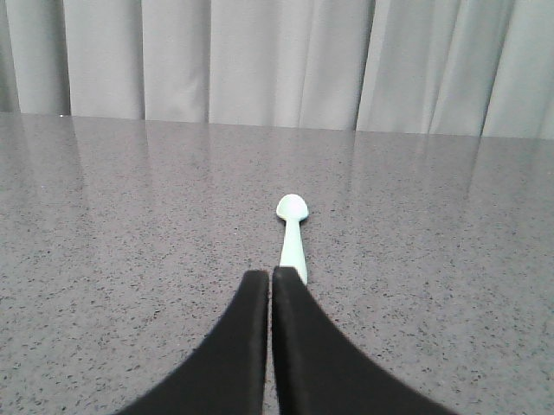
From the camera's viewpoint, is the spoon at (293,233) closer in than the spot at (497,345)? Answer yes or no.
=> no
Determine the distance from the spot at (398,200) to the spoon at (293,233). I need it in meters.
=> 0.171
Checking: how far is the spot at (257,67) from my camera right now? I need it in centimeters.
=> 75.9
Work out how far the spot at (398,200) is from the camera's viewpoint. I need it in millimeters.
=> 494
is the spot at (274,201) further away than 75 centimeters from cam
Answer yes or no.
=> no
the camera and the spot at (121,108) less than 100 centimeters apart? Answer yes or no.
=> yes
